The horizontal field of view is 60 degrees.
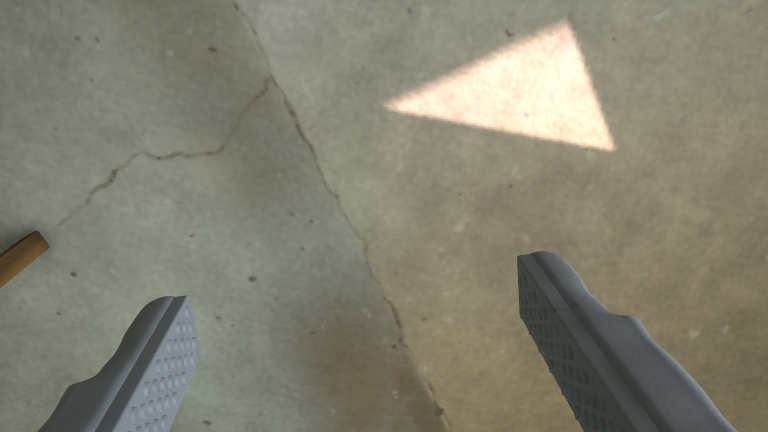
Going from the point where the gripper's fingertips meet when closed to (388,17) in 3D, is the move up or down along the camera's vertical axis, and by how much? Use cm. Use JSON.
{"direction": "up", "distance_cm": 31.4}

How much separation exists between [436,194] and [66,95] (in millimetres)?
579

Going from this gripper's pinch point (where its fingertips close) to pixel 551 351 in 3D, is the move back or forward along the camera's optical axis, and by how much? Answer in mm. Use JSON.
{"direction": "back", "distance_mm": 29}

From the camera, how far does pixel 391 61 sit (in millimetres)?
994

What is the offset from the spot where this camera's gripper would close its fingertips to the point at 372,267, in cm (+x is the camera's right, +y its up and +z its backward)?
(-1.2, -6.3, -92.8)

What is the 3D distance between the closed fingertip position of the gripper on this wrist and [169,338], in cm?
4.6

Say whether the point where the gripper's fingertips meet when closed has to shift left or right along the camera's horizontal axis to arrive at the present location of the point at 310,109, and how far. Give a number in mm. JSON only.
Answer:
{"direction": "left", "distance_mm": 105}

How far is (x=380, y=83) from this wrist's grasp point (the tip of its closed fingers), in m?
0.87

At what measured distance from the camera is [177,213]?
1050 millimetres

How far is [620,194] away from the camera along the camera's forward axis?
3.534ft

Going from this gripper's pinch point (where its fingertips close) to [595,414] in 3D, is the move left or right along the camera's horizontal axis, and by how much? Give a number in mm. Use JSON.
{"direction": "right", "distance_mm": 43}

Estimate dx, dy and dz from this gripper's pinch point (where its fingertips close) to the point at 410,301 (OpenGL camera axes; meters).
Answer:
(0.051, -0.122, -0.950)

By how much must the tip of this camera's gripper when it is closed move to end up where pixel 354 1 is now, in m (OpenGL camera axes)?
(-0.036, 0.334, -0.799)

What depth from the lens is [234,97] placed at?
3.277 feet

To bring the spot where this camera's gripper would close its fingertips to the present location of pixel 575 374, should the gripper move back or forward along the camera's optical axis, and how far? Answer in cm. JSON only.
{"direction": "back", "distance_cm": 4.5}

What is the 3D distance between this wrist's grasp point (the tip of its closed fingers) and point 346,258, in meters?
0.92

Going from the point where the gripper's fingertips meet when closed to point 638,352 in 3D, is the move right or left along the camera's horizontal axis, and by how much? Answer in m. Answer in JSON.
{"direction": "right", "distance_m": 0.051}

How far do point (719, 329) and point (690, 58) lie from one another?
18.86 inches

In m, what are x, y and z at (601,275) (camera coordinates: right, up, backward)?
(0.367, -0.100, -1.120)

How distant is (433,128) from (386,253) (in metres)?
0.22
